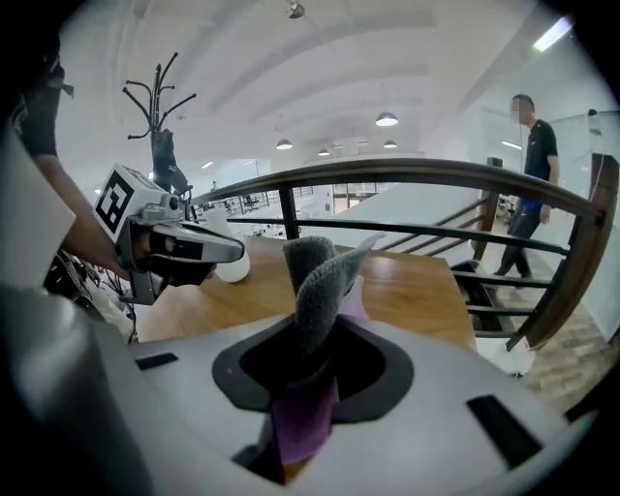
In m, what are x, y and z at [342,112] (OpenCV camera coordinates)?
(0.927, -4.215, 3.690)

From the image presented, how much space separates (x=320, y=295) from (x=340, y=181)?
0.495m

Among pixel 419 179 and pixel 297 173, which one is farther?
pixel 297 173

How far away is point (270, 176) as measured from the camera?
2.071ft

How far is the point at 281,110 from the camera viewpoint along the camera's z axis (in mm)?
3452

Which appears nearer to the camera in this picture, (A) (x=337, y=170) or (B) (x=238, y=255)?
(B) (x=238, y=255)

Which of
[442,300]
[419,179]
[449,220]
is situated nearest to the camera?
[442,300]

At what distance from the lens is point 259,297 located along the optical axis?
1.056ft

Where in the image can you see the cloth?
(319,275)

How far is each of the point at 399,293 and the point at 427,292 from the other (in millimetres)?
68

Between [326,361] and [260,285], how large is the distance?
317mm

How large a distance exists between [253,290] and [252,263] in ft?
0.471

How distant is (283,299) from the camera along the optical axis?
312 millimetres

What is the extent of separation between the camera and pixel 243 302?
0.310 meters

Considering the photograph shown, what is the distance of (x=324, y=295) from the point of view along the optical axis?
3.31 inches

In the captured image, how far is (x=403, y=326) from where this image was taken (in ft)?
0.693

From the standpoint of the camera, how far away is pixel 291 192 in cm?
66.5

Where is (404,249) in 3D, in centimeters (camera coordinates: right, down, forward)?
(122.9, 6.9, 178.8)
